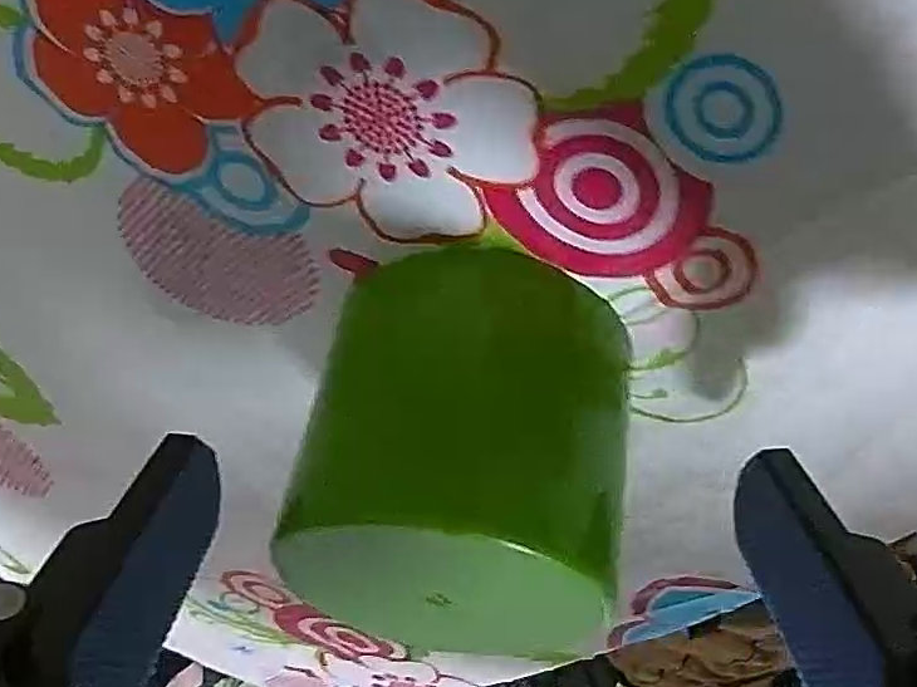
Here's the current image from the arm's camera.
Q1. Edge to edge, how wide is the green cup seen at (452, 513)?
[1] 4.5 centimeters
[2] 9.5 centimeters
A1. [1]

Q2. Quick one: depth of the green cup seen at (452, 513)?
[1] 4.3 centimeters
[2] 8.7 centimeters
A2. [2]

